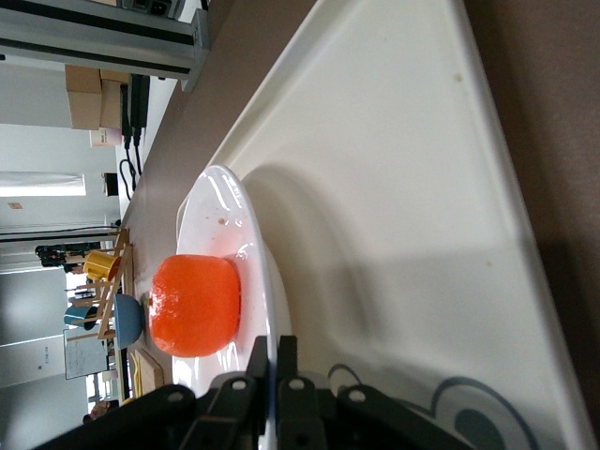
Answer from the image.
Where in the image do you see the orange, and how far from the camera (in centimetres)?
(195, 306), 21.7 cm
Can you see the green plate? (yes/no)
no
